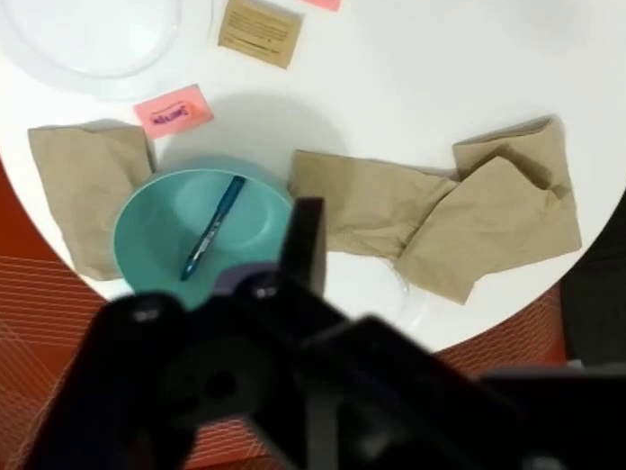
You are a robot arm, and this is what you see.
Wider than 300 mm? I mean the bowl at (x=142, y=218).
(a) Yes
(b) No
b
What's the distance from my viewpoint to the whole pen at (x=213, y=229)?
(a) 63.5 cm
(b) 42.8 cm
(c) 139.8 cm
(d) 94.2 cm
a
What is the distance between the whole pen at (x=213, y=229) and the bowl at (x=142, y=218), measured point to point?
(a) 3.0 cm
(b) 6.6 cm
b
